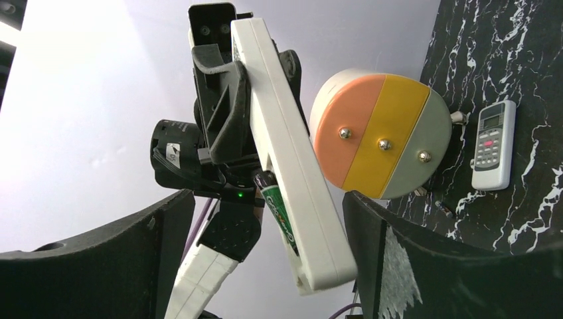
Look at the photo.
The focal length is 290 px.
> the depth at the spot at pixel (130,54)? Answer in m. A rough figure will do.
~0.68 metres
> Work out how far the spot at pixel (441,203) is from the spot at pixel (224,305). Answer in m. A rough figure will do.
~0.57 metres
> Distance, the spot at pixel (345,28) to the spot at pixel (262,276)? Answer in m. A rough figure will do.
~0.66 metres
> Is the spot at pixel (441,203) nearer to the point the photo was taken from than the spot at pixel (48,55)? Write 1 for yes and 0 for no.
1
